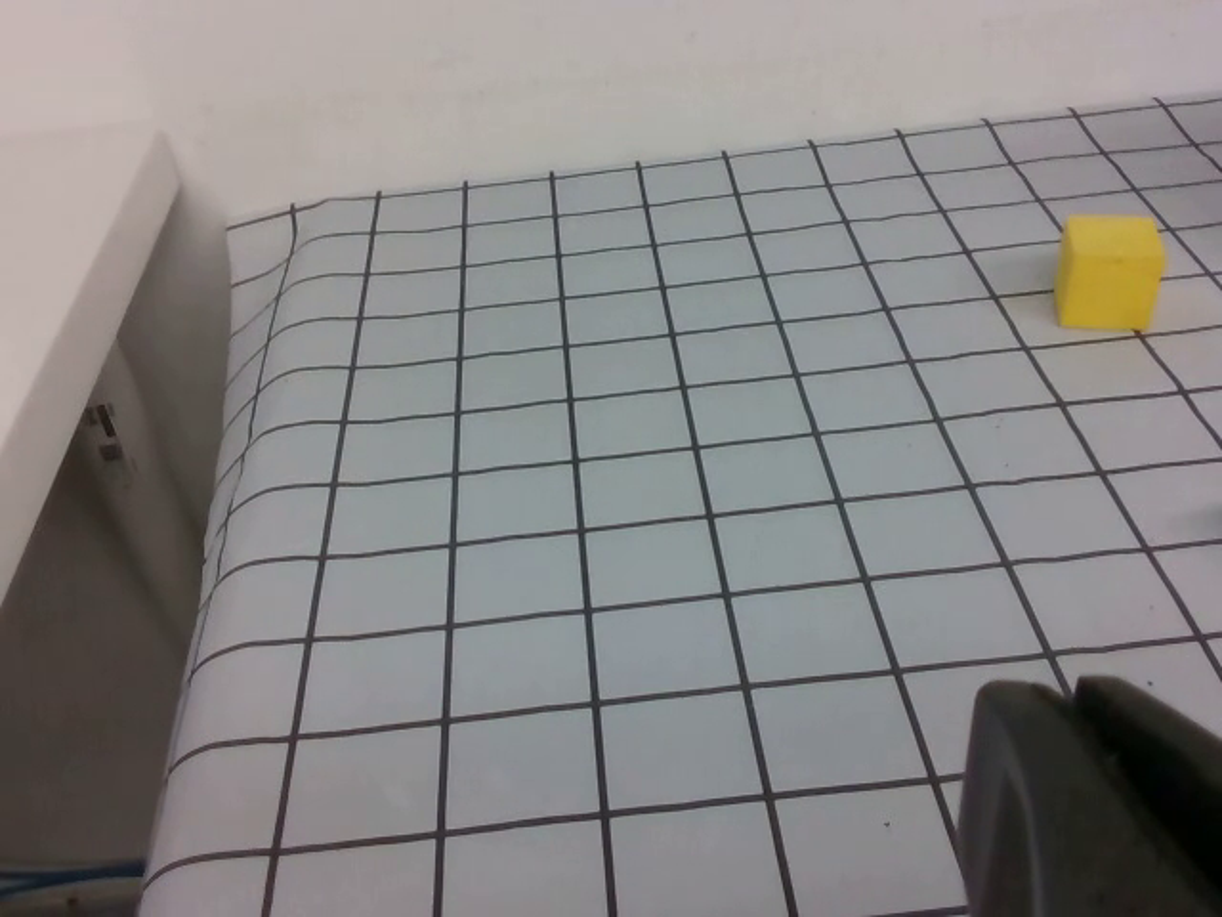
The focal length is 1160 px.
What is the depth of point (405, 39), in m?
0.644
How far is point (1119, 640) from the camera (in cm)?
40.3
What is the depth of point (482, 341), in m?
0.572
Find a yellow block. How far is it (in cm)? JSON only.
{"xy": [1110, 272], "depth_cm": 53.1}
